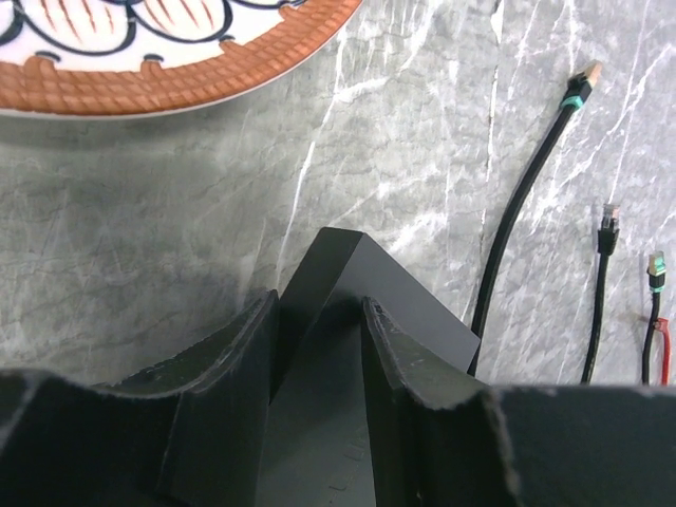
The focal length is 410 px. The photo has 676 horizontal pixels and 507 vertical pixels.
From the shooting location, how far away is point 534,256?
0.280 m

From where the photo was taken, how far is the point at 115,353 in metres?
0.125

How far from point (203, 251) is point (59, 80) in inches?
2.62

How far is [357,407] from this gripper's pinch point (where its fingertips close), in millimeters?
44

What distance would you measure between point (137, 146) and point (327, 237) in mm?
69

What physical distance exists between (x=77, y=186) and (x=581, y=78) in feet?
1.006

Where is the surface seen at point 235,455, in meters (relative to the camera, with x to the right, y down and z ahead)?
(-0.021, 0.042, 0.087)

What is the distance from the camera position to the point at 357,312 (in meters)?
0.149

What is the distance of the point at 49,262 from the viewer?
0.111m

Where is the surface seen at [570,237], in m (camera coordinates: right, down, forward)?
(0.178, -0.015, 0.312)

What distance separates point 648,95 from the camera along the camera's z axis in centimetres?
37.6

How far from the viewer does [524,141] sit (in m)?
0.253

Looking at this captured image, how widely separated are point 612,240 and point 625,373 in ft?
0.653

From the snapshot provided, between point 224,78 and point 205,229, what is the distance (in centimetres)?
5.4

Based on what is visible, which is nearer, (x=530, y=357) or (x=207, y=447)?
(x=207, y=447)

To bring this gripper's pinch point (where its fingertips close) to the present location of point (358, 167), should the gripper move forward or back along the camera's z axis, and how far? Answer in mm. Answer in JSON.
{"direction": "forward", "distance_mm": 25}

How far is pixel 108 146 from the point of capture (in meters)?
0.117

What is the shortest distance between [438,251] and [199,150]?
0.132 meters

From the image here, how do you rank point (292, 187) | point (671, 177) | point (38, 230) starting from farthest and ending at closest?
point (671, 177), point (292, 187), point (38, 230)

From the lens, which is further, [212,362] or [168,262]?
[168,262]

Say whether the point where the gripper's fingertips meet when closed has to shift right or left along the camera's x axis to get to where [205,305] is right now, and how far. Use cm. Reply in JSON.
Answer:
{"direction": "left", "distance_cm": 3.9}

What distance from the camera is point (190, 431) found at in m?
0.061

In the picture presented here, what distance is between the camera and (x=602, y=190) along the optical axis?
339 mm

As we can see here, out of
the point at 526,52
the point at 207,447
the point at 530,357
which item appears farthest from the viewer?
the point at 530,357

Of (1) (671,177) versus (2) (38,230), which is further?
(1) (671,177)

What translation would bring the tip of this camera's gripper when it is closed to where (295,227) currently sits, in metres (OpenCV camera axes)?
(-0.010, -0.029, 0.010)

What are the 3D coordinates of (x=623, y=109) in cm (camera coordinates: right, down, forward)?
(24.2, -12.4, 34.5)
